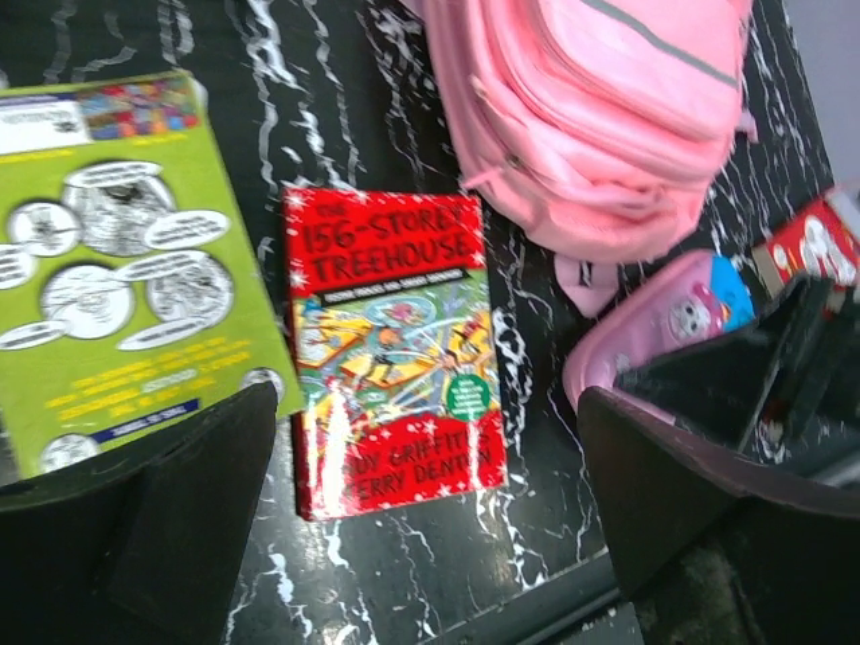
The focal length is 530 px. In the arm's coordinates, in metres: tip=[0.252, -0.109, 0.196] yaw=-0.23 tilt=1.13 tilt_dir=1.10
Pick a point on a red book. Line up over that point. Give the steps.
Red book: at (390, 350)
Where the gripper would land: (294, 412)
Gap right in the image: about 0.058 m
Gap up in the image: about 0.040 m
Image right, in the arm's axes = (cos(yaw), sin(yaw)) = (cos(-0.23), sin(-0.23)) = (0.974, -0.228)
Image up, in the arm's axes = (-sin(yaw), cos(yaw)) = (0.228, 0.974)
Move = gap right * image right + gap up * image up = 0.058 * (0.974, -0.228) + 0.040 * (0.228, 0.974) = (0.066, 0.026) m
New position = tip + move = (0.252, -0.109) + (0.066, 0.026) = (0.318, -0.083) m
Length of the move = sqrt(0.066^2 + 0.026^2) = 0.071 m
Already lined up (within 0.02 m)? 0.071 >= 0.02, so no
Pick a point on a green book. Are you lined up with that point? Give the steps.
Green book: at (108, 255)
Where the gripper would land: (294, 412)
Gap right in the image: about -0.098 m
Gap up in the image: about 0.075 m
Image right, in the arm's axes = (cos(yaw), sin(yaw)) = (cos(-0.23), sin(-0.23)) = (0.974, -0.228)
Image up, in the arm's axes = (-sin(yaw), cos(yaw)) = (0.228, 0.974)
Move = gap right * image right + gap up * image up = -0.098 * (0.974, -0.228) + 0.075 * (0.228, 0.974) = (-0.078, 0.095) m
New position = tip + move = (0.252, -0.109) + (-0.078, 0.095) = (0.174, -0.014) m
Length of the move = sqrt((-0.078)^2 + 0.095^2) = 0.123 m
Lined up (within 0.02 m)? 0.123 >= 0.02, so no
